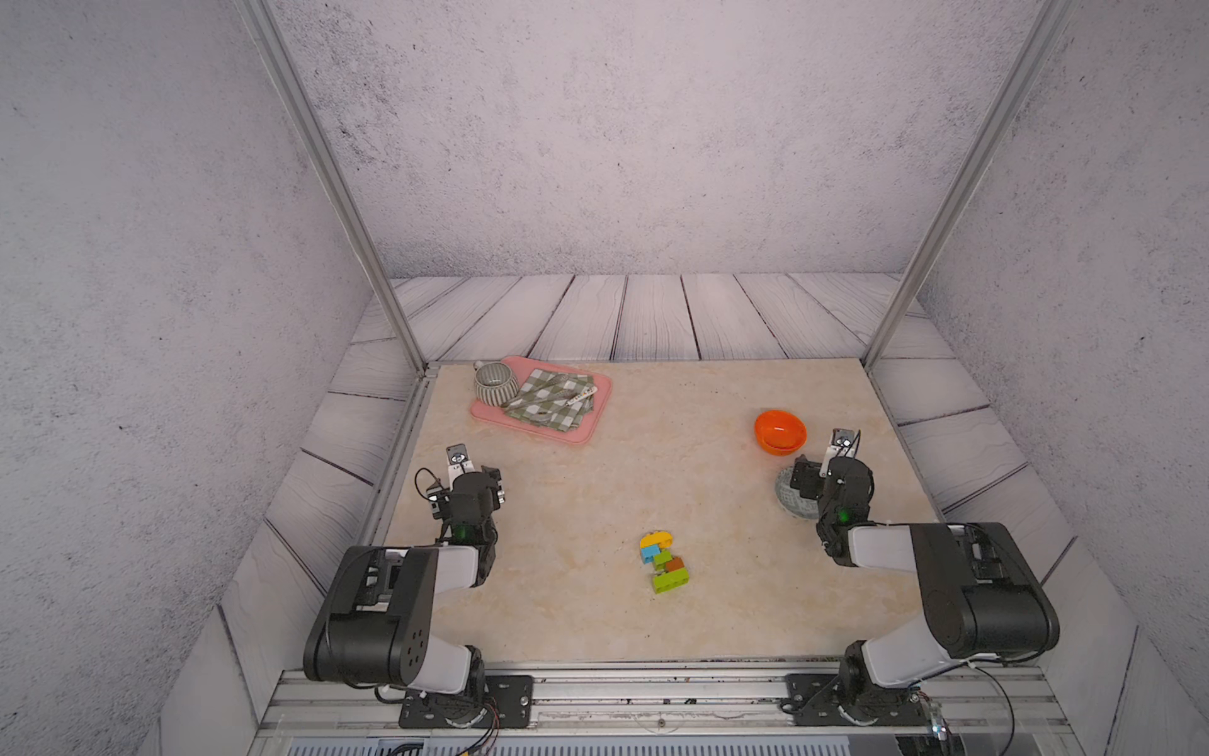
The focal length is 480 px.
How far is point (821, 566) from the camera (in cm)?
88.9
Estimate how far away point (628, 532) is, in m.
0.938
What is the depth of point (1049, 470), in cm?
75.5
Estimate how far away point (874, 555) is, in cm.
63.9
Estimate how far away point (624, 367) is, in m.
1.242
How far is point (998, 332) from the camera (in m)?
0.854
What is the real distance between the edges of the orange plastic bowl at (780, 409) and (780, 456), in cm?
10.7
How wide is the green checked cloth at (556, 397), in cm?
17.8
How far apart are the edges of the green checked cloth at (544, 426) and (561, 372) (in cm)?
15.2
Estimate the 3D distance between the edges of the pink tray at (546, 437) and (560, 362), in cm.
22.1
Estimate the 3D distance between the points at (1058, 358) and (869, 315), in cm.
46.4
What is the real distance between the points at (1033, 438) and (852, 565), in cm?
39.9
